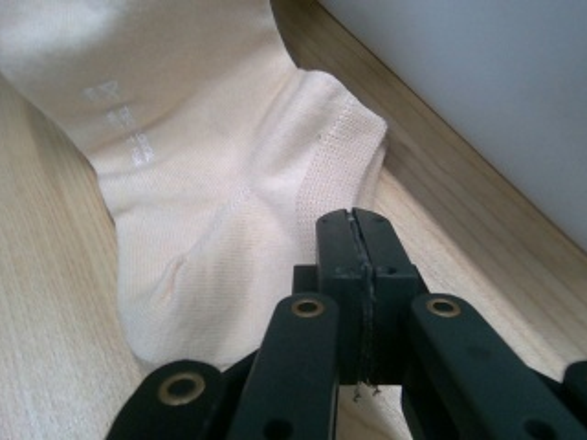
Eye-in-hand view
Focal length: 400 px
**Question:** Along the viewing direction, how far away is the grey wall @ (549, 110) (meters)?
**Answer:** about 0.096 m

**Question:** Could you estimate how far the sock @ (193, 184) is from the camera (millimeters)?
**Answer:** about 125 mm

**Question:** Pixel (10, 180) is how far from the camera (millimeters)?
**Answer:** about 153 mm

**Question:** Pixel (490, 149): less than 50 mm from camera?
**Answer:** no

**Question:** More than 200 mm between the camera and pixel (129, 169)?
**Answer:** no

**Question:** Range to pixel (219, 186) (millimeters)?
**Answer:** about 123 mm

